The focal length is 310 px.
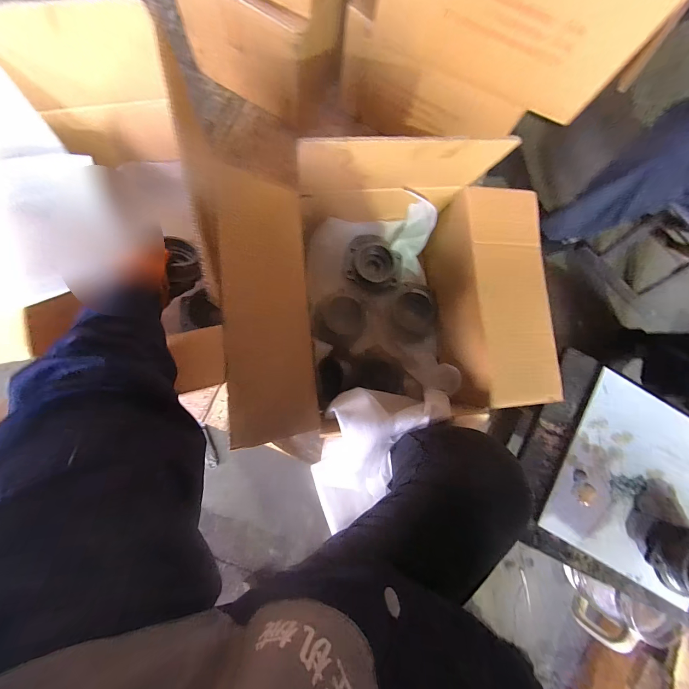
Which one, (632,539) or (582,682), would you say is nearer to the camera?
(632,539)

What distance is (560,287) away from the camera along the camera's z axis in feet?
3.273

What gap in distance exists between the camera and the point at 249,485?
73.7 centimetres

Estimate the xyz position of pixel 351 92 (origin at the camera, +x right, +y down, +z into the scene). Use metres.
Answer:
(0.016, -0.589, 0.724)

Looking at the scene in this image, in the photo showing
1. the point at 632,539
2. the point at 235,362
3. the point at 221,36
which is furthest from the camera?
the point at 221,36

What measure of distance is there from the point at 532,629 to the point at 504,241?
3.151ft

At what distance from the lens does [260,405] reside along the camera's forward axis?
0.394 m

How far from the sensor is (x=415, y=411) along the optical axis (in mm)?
473

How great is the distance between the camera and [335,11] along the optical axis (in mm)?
569

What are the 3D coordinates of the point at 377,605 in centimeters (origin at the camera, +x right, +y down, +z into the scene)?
(3.8, 30.3, 35.6)

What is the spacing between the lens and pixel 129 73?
43.9cm

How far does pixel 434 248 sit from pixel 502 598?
0.891 metres

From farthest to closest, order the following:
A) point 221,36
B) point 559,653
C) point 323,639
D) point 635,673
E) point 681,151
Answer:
point 559,653
point 635,673
point 221,36
point 681,151
point 323,639

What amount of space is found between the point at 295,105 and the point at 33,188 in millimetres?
525

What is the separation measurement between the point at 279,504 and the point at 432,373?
47.6 centimetres

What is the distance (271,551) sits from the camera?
2.332 ft

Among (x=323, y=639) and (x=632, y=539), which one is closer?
(x=323, y=639)

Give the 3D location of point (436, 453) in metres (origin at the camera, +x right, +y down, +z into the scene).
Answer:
(0.113, 0.135, 0.382)

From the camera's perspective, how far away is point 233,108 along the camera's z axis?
0.741 meters

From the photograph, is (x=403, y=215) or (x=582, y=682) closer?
(x=403, y=215)

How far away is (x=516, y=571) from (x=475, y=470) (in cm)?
71.2

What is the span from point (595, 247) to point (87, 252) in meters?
1.347

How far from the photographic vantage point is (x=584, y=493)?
54.9cm
